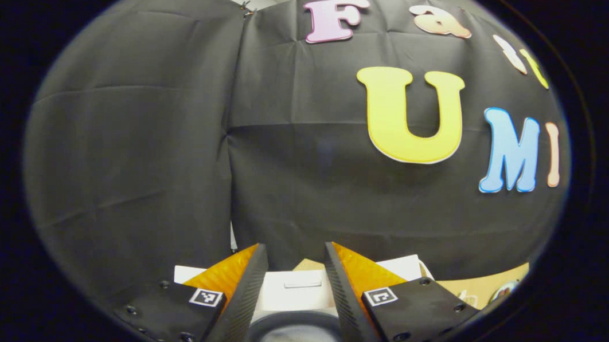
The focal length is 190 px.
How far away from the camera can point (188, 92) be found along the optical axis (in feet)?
1.726

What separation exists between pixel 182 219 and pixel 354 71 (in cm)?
85.7

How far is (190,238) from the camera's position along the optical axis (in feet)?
1.893

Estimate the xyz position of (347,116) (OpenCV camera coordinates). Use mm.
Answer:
(138, -197, 548)

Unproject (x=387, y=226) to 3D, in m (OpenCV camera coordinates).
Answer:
(0.279, 0.212, 0.545)

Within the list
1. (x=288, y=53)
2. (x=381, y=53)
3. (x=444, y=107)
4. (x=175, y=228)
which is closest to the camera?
(x=444, y=107)

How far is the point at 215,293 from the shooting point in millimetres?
65

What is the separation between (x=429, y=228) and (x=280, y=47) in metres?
0.980

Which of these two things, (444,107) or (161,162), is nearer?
(444,107)

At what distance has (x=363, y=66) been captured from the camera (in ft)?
1.620

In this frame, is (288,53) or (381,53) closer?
(381,53)

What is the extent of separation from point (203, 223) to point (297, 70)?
2.558 ft

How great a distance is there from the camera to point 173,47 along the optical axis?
0.398 meters

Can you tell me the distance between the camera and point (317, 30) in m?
0.536

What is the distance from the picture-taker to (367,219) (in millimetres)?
568

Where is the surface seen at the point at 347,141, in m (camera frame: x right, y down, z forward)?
(0.138, -0.104, 0.563)

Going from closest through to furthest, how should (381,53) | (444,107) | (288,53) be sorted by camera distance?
(444,107) < (381,53) < (288,53)

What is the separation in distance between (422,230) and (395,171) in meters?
0.254

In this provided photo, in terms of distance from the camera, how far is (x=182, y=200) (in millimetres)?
557

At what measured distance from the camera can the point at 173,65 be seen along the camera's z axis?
43.1 centimetres

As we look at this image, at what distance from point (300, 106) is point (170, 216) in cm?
65.2

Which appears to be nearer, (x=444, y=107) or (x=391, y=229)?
(x=444, y=107)

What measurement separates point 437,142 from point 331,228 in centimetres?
47.9
